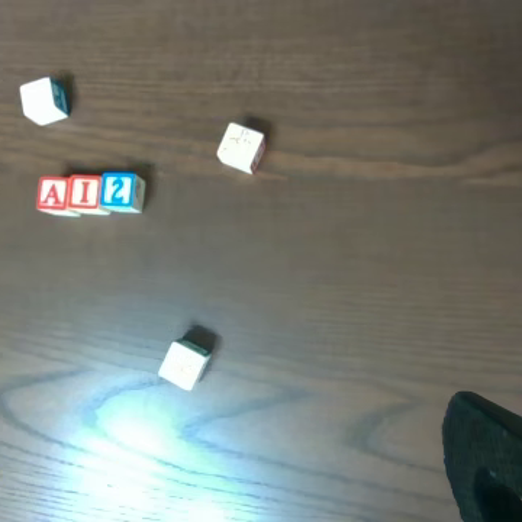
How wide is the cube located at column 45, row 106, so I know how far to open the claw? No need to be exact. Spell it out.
Forty-one millimetres
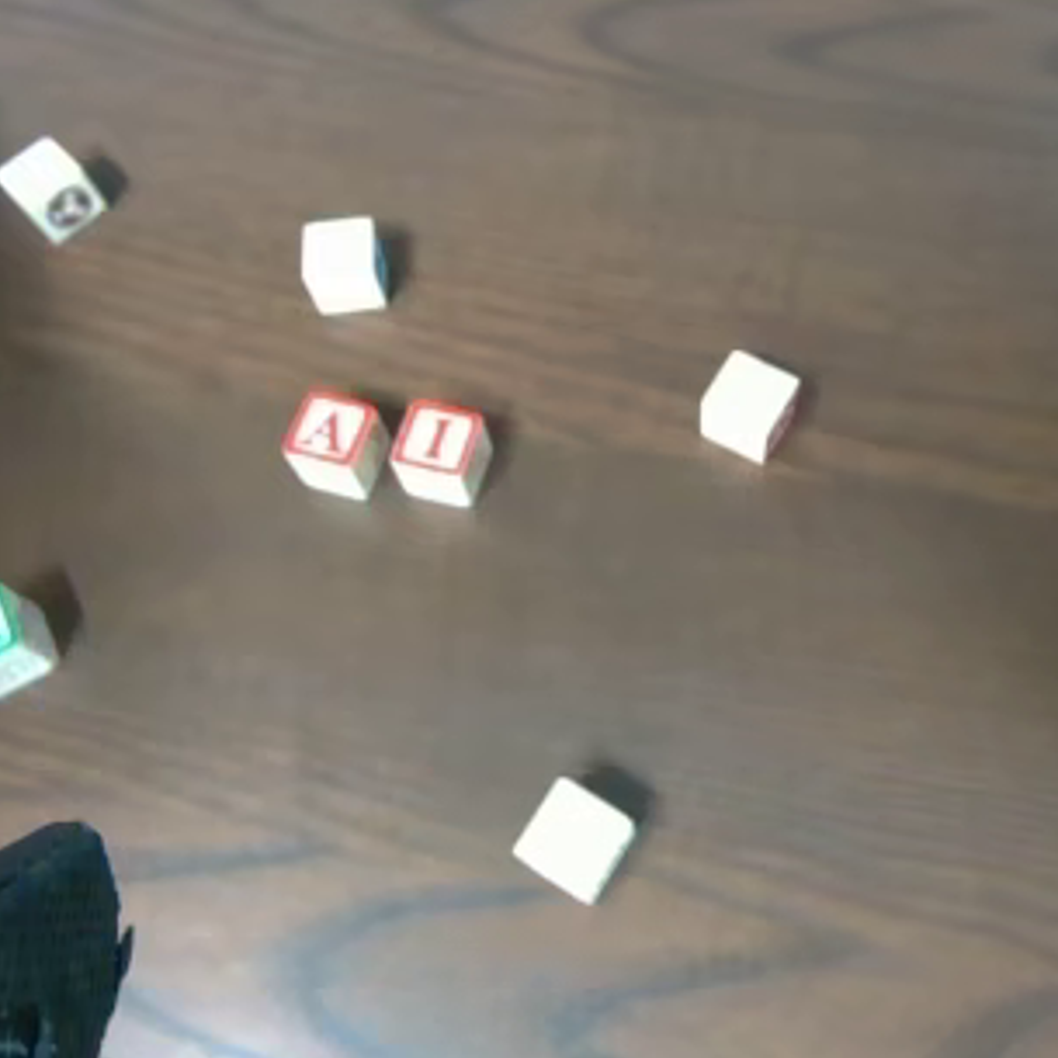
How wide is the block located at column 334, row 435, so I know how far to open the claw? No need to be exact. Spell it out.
Forty millimetres
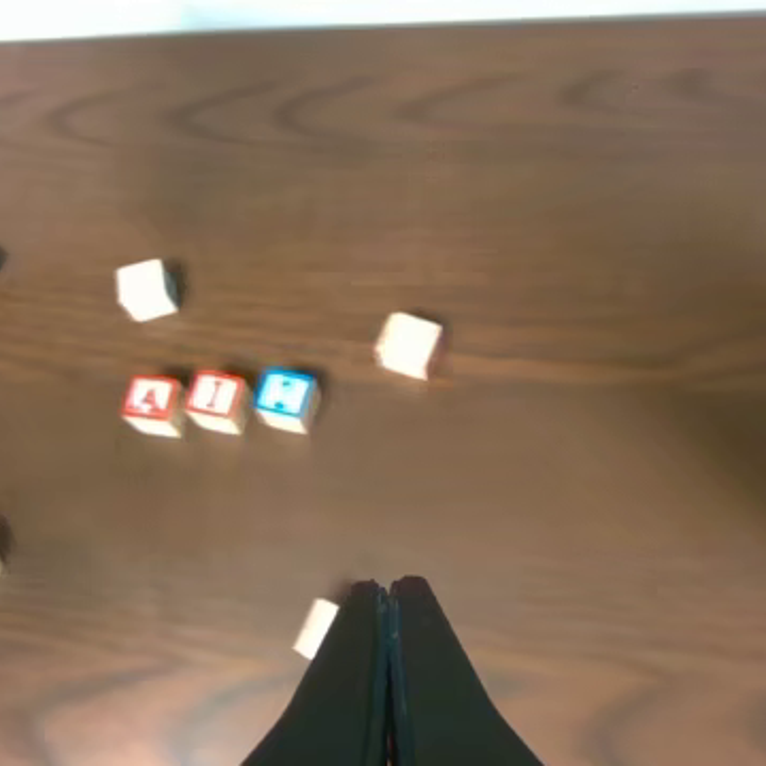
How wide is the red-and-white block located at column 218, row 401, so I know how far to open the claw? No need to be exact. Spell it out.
Thirty-seven millimetres
